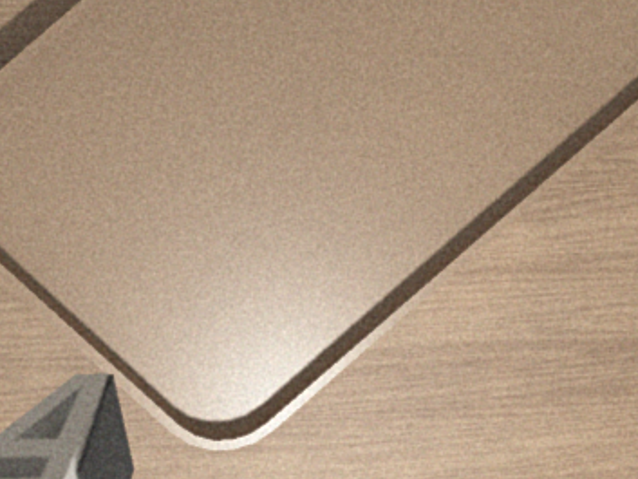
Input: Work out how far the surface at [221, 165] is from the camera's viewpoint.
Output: 371 millimetres.
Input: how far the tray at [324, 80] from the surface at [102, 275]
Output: 107 millimetres.
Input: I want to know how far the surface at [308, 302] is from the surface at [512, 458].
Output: 117 millimetres.
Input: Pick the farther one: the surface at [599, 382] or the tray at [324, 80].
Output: The surface at [599, 382].
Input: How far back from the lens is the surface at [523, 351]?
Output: 416 millimetres.
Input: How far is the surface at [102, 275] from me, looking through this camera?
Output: 377 millimetres.
